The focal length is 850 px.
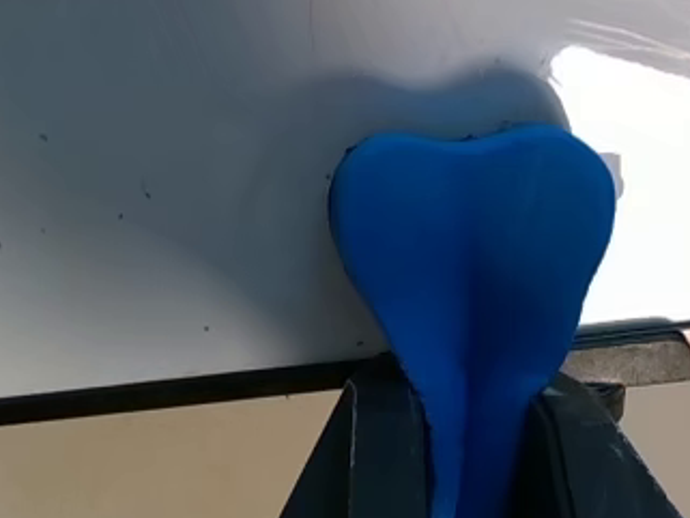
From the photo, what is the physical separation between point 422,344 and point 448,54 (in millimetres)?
36

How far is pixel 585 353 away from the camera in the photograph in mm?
127

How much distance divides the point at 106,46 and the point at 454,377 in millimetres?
58

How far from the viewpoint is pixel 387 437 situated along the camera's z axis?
0.314 feet

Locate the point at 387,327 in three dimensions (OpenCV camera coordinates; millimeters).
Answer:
(5, 9, 105)

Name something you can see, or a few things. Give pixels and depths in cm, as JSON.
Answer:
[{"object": "small metal clip", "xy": [635, 360], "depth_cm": 12.9}]

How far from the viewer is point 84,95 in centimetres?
10.6

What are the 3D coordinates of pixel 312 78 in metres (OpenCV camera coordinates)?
(-0.004, -0.022, 0.105)

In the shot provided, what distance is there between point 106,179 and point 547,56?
0.058m

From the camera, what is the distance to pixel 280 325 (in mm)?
123

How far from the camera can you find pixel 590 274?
0.104m

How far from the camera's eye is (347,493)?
0.290 ft

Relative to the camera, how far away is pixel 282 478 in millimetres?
177

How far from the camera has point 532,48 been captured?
105mm

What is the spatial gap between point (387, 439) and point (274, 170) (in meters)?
0.038

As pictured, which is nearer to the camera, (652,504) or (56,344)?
(652,504)
